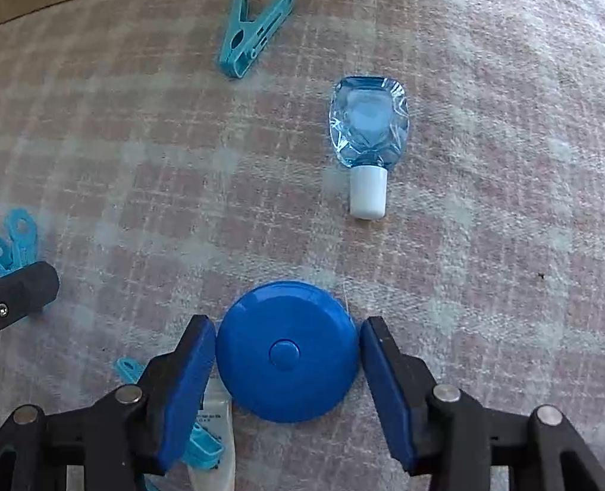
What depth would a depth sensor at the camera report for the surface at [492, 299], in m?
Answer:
0.129 metres
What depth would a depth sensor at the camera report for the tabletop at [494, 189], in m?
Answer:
0.137 metres
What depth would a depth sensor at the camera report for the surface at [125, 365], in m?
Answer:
0.133 metres
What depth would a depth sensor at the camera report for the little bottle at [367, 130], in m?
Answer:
0.133 metres
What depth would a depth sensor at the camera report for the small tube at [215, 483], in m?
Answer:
0.116 metres
